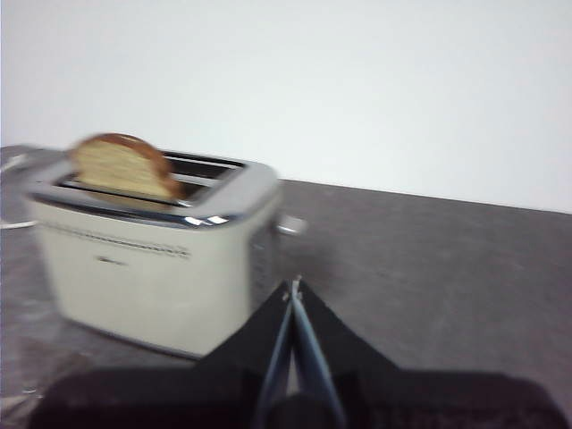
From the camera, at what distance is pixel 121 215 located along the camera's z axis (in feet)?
1.21

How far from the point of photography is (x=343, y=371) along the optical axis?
0.248ft

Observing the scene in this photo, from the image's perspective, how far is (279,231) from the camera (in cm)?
43.4

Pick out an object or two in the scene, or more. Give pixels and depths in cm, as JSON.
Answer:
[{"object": "bread", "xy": [121, 168], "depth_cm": 38.2}, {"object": "button", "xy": [291, 226], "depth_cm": 43.1}, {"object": "toaster", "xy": [151, 258], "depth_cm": 37.5}]

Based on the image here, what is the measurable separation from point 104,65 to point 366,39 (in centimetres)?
58.4

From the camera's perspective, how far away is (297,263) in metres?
0.61

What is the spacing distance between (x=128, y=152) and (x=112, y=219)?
0.06 metres

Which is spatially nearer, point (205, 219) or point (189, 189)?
point (205, 219)

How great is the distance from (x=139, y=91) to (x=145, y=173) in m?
0.62

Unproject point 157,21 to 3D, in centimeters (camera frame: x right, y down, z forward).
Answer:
(-27.4, -38.9, 81.9)

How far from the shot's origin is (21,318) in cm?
50.3

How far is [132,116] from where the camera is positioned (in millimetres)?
944

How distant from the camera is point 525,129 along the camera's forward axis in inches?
27.58

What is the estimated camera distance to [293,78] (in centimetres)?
78.6

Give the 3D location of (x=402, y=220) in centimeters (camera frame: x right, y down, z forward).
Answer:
(19.6, 1.3, 72.3)

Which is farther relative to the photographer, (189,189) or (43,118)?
(43,118)

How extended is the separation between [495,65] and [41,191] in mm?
682

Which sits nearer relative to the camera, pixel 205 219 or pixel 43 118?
pixel 205 219
